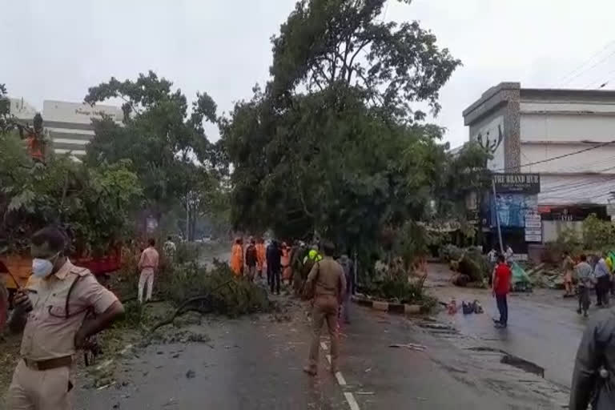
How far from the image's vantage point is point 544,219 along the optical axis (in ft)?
138

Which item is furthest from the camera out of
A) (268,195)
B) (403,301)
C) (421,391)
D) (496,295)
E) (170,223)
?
(170,223)

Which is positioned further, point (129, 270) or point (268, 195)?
point (268, 195)

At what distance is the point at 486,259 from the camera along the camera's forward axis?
33.2 m

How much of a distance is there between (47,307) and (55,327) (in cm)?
14

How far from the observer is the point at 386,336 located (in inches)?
556

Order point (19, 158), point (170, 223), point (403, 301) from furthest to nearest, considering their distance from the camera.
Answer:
point (170, 223)
point (403, 301)
point (19, 158)

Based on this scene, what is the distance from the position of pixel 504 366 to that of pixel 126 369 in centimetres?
616

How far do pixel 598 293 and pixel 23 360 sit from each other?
2054cm

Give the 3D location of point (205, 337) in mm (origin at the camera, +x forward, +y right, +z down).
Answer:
(12859, -1909, 2478)

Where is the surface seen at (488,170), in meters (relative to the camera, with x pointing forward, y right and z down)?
(29.73, 7.81, -1.47)

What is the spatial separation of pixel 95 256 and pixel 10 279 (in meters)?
2.60

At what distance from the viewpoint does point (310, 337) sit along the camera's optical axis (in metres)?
13.4

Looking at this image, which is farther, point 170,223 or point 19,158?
point 170,223

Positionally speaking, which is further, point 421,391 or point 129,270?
point 129,270

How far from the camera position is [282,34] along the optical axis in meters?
25.3

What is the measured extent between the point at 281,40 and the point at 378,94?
411 centimetres

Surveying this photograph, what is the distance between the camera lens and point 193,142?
39.6 meters

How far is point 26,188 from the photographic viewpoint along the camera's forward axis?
12.1 m

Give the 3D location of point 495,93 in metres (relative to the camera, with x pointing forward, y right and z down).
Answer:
(46.62, 12.73, -7.57)

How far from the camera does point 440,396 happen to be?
8.62 m

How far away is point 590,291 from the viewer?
22.9 metres

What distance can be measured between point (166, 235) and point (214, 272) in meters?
9.72
